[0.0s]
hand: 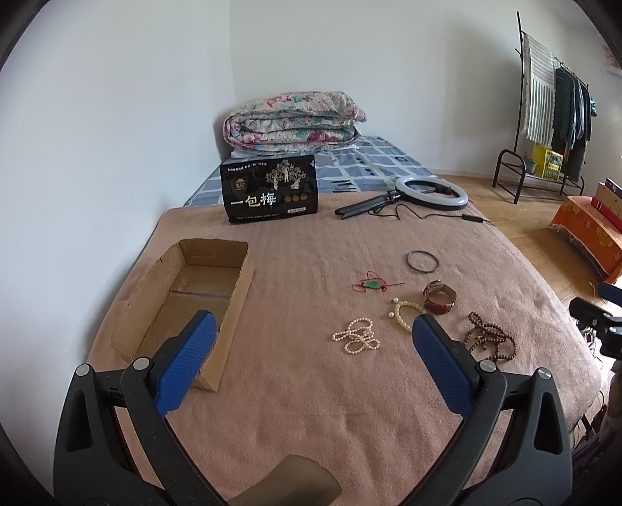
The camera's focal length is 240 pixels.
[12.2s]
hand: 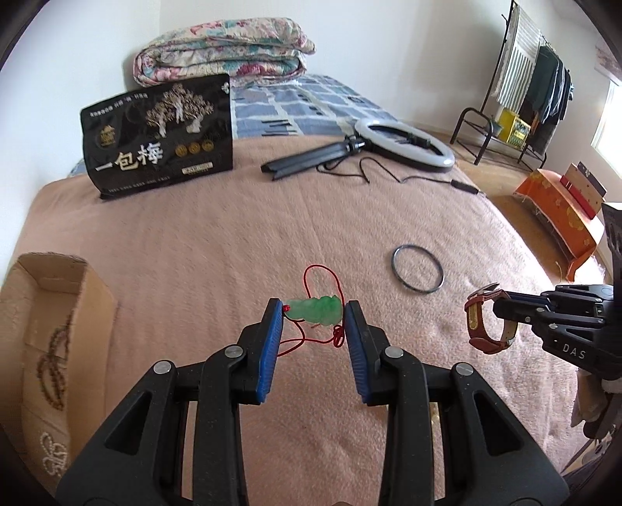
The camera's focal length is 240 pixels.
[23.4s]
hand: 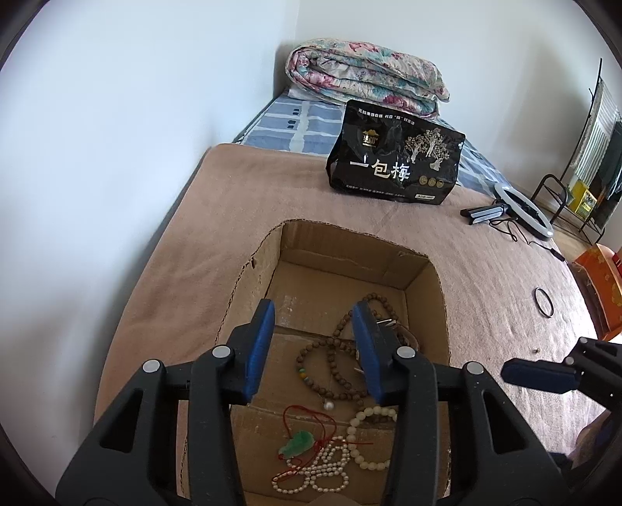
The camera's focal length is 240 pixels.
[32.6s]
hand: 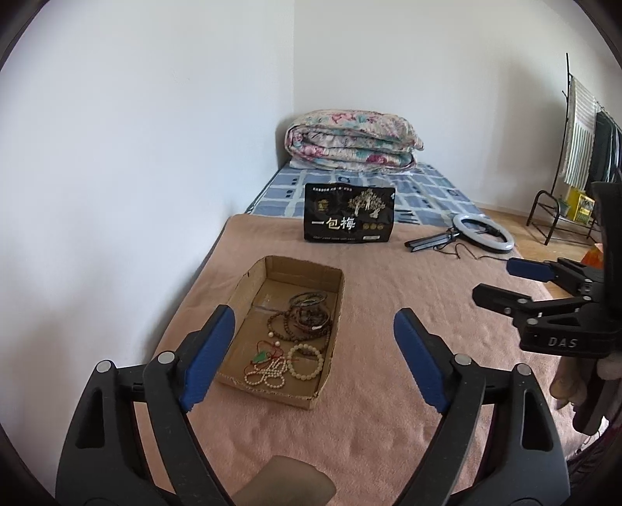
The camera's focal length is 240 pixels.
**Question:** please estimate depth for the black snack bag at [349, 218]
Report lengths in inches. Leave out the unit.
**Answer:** 23.4

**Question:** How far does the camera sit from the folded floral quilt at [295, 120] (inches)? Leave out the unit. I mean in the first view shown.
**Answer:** 42.9

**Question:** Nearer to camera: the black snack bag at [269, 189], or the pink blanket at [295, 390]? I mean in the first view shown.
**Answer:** pink blanket

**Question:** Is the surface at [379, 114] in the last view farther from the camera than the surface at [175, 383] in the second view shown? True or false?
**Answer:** True

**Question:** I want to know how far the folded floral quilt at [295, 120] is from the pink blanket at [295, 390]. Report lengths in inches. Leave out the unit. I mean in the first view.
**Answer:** 45.7

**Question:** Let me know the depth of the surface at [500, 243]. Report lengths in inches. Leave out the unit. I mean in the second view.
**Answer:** 12.3

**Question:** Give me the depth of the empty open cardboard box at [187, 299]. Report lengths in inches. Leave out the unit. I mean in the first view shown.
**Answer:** 14.8

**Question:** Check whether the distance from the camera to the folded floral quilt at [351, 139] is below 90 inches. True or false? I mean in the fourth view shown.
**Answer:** True

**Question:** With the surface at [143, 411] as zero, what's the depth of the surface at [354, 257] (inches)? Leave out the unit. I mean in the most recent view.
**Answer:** 13.5

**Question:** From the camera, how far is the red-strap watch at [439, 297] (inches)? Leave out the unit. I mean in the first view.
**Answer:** 14.3

